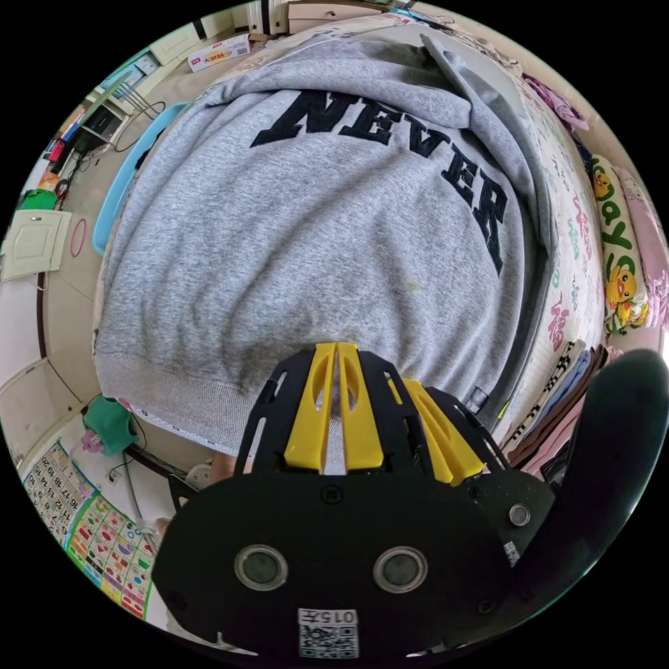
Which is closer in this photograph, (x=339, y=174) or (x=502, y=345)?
(x=339, y=174)

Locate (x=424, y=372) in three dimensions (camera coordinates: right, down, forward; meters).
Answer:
(0.090, 0.032, 0.188)

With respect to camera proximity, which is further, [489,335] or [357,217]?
[489,335]

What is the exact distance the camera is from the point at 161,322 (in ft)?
0.468

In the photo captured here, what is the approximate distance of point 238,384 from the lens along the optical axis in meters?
0.168

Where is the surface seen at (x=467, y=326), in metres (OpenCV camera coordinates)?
(0.148, -0.017, 0.191)

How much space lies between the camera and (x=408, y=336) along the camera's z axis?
0.176 meters

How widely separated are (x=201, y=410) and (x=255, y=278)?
147mm

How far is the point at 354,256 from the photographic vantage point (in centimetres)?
15.7

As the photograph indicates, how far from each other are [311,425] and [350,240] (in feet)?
0.473

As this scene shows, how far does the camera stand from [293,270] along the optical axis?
15.0 centimetres

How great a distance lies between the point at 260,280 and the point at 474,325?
228 millimetres

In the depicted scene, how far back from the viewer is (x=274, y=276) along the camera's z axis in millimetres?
150

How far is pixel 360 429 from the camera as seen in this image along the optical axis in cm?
7.1

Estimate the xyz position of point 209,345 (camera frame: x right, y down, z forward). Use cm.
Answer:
(-11.6, 0.3, 15.7)

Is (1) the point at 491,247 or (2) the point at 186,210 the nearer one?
(2) the point at 186,210

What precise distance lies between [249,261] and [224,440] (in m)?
0.183

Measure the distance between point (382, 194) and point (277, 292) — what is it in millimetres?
128

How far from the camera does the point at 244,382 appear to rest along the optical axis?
16.8 centimetres

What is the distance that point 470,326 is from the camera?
19.1 centimetres

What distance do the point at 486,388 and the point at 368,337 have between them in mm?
198
